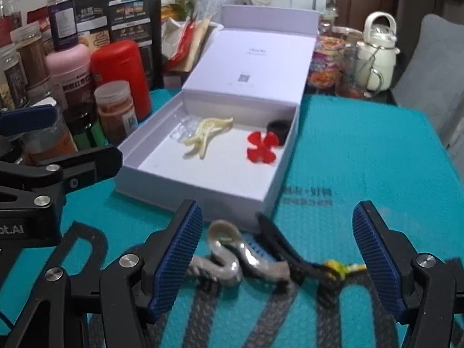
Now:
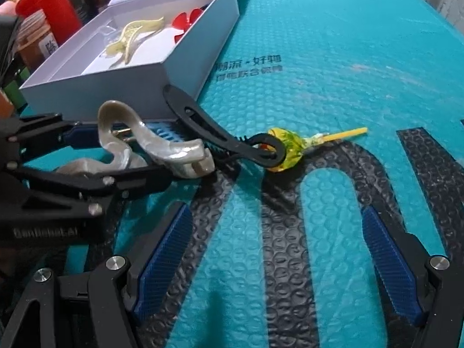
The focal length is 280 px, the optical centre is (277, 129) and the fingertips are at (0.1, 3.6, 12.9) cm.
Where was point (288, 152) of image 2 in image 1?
[340, 277]
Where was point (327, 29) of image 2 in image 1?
[366, 168]
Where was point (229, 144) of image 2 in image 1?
[302, 265]
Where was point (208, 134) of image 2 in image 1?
[287, 255]
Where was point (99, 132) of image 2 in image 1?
[208, 241]
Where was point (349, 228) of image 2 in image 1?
[365, 322]
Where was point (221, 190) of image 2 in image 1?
[290, 291]
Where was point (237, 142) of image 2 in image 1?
[308, 266]
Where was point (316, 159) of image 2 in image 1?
[351, 278]
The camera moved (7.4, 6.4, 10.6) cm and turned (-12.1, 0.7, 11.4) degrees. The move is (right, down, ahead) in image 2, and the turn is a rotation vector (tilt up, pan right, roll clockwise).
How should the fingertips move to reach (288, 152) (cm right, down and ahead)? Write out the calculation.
In image 1: (340, 277)
Lens distortion: too large to triangulate
Depth by eye ≈ 16.6 cm
Right of the camera = (x - centre x) · depth / focal length = (288 - 277) · 16.6 / 280 = 0.7 cm
Down from the camera = (y - centre y) · depth / focal length = (152 - 129) · 16.6 / 280 = 1.4 cm
Offset = (right, down, depth) - fingertips = (0.7, 1.4, 16.6) - (0.1, 3.6, 12.9) = (0.6, -2.2, 3.7) cm
If I closed now, would that point be between the fingertips? no
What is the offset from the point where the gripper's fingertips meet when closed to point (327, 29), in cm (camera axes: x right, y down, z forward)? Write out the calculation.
In image 1: (366, 168)
Lens distortion: too large to triangulate
Depth by eye ≈ 31.2 cm
Right of the camera ≈ 6.0 cm
Down from the camera ≈ -11.9 cm
Offset = (right, down, depth) - fingertips = (6.0, -11.9, 31.2) - (0.1, 3.6, 12.9) = (5.9, -15.5, 18.3) cm
If I closed now, would that point be between the fingertips? no
